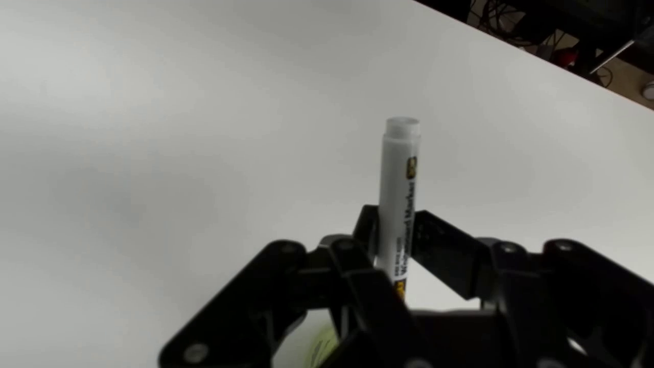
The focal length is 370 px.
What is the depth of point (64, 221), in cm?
29.6
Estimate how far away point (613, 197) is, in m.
0.39
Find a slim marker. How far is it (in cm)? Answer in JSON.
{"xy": [398, 194], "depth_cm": 14.6}
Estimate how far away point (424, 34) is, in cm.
42.1
